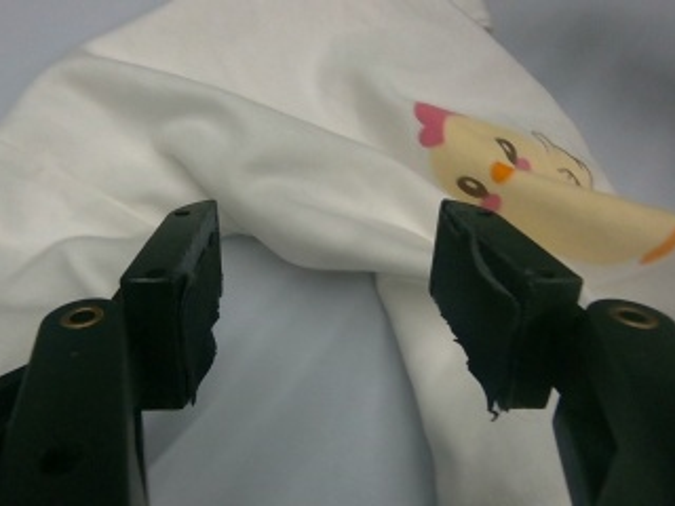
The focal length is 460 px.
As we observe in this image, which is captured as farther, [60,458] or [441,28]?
[441,28]

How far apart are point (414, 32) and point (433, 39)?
1.0 cm

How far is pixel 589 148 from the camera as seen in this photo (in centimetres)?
24.8

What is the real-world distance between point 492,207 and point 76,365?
17.0 cm

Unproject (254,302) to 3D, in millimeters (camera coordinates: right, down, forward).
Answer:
(-31, 18, 166)

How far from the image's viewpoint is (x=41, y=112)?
0.170 meters

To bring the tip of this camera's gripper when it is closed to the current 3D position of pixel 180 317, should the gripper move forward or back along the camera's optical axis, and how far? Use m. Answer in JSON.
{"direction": "back", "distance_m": 0.033}

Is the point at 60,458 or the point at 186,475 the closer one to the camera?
the point at 60,458

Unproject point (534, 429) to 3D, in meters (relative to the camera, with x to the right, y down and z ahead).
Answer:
(0.063, 0.056, 0.152)

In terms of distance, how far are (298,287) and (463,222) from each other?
8.7 centimetres

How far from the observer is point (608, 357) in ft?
0.225

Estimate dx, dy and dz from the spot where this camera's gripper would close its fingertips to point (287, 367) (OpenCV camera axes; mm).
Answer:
(-12, 44, 50)

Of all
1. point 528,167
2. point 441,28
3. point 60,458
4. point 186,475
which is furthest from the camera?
point 441,28

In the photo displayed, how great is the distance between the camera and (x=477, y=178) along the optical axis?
7.63 inches

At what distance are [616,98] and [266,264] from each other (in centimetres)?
23.3

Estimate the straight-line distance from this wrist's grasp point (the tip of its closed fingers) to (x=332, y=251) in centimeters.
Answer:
5.5

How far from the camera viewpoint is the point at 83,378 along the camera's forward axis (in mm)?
58

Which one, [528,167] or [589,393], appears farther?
[528,167]

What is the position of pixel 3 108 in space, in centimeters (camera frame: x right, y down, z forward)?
(-14.7, -6.4, 18.7)

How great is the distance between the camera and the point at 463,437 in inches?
6.03

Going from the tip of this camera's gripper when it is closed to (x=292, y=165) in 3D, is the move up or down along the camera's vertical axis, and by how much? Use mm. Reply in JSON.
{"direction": "up", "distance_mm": 28}

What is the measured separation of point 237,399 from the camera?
14.9 cm

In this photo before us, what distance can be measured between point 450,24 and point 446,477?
0.219 meters

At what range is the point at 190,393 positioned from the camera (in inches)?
3.13

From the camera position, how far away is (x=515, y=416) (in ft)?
0.505

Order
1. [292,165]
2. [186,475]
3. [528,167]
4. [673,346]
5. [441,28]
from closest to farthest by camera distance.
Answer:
1. [673,346]
2. [186,475]
3. [292,165]
4. [528,167]
5. [441,28]

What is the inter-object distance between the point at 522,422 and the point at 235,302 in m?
0.104
